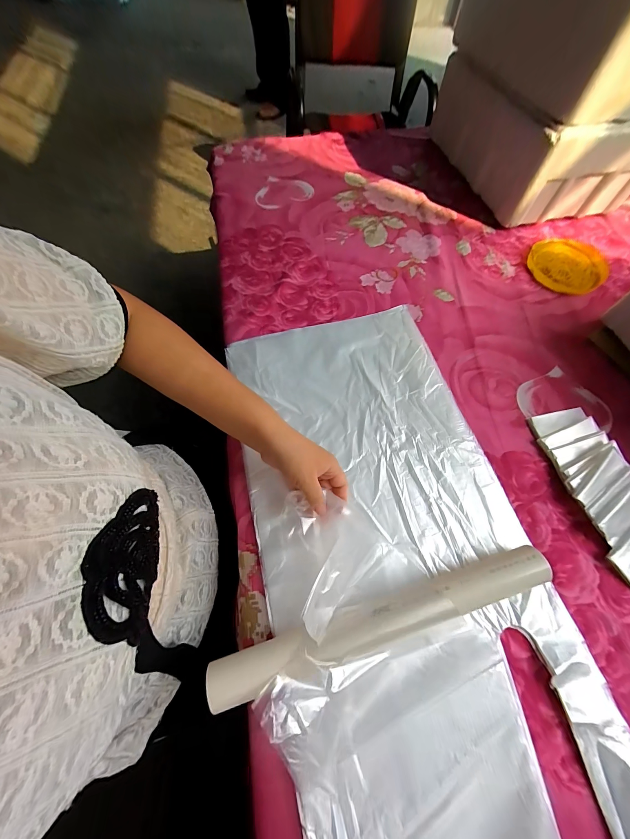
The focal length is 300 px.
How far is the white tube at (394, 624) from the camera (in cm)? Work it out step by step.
Edges: (206, 691), (547, 560)
Physical size ≈ 37.8 cm
Size in pixels = sqrt((547 - 206)^2 + (691 - 560)^2) = 365 px
Distance from the camera = focal length * physical size / size in pixels = 300 * 37.8 / 365 = 31.1 cm
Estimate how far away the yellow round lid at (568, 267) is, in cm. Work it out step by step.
Edges: (526, 258), (608, 276)
Physical size ≈ 15.8 cm
Size in pixels = sqrt((608 - 526)^2 + (276 - 258)^2) = 84 px
Distance from the camera = focal length * physical size / size in pixels = 300 * 15.8 / 84 = 56.4 cm
